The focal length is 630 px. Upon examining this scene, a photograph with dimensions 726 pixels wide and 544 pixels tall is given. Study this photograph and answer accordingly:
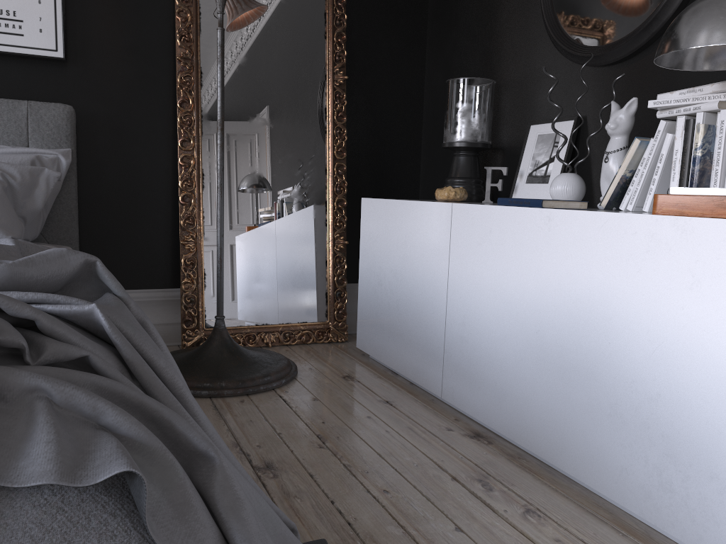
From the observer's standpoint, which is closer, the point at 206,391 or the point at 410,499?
the point at 410,499

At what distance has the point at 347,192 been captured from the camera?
3964mm

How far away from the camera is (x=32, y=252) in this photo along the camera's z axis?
2224 millimetres

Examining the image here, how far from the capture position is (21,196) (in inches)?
108

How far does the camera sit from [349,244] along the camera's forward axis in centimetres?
402

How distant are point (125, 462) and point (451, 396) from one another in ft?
6.12

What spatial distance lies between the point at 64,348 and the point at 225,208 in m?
2.51

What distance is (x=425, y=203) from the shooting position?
280 cm

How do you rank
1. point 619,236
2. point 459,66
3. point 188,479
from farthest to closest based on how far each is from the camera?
point 459,66
point 619,236
point 188,479

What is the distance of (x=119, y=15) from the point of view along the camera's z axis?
3.29 meters

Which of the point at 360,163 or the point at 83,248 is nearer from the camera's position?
the point at 83,248

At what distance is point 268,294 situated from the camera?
3.66 meters

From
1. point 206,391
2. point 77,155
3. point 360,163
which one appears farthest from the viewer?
point 360,163

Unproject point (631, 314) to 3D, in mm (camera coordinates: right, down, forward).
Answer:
(754, 83, 1766)

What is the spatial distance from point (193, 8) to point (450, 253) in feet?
6.55

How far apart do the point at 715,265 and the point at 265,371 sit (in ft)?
6.57

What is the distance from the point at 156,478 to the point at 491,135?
2846 mm

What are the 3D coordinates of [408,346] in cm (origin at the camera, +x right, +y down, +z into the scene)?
(21, 30, 299)

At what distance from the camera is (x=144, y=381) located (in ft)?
3.97

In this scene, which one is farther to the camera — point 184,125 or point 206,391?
point 184,125

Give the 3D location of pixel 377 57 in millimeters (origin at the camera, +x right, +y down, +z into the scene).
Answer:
(90, -1413, 3912)

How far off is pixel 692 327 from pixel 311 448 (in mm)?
1306

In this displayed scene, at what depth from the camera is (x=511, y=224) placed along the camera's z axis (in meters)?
2.24
